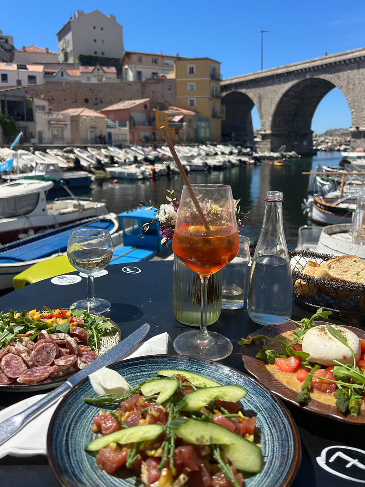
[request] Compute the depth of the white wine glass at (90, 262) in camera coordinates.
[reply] Estimated at 33.5 in.
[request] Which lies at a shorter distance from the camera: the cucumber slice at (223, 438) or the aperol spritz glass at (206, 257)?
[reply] The cucumber slice is nearer the lens.
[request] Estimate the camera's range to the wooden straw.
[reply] Roughly 27.9 in.
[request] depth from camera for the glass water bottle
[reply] Maybe 32.0 in.
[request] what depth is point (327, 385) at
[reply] It's about 25.4 in away.
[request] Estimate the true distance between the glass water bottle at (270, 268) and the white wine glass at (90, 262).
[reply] Around 10.9 in.
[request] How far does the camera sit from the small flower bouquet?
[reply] Roughly 32.1 in from the viewpoint.
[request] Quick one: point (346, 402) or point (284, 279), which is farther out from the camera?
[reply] I think point (284, 279).
